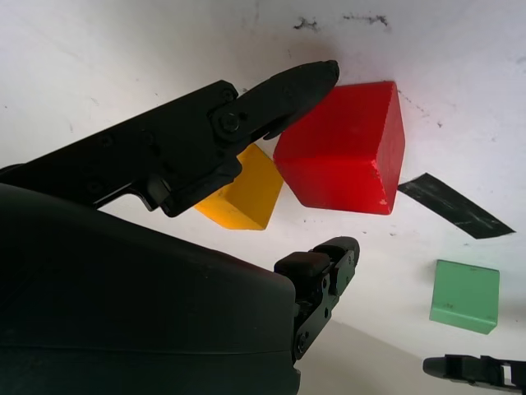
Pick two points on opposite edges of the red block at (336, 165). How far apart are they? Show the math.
Actual span ≈ 6.2 cm
Endpoints: (332, 209), (346, 85)
Span in the image = √((346 − 332)² + (209 − 85)²) = 125 px
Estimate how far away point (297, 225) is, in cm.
34.8
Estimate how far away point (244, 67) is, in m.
0.172
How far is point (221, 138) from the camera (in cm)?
8.9
